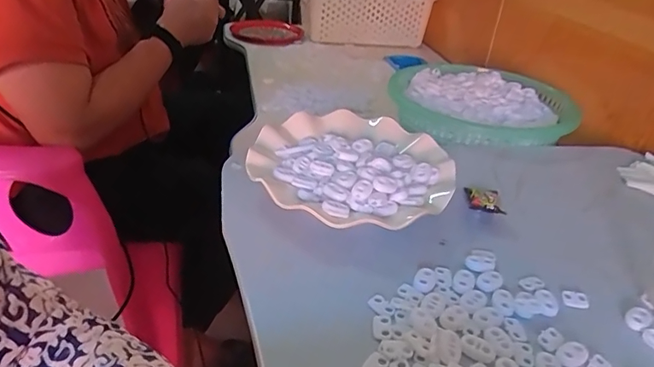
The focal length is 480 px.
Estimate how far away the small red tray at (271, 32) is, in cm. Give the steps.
Edges: (229, 29), (304, 34)
Actual size ≈ 18.3 cm
Size in the image = √((304 − 229)² + (34 − 29)²) = 75 px
Distance from the camera = focal length × actual size / size in the image = 480 × 18.3 / 75 = 117.1 cm
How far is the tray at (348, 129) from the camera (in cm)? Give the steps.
Edges: (245, 166), (455, 172)
Actual size ≈ 19.2 cm
Size in the image = √((455 − 245)² + (172 − 166)²) = 210 px
Distance from the camera = focal length × actual size / size in the image = 480 × 19.2 / 210 = 43.9 cm
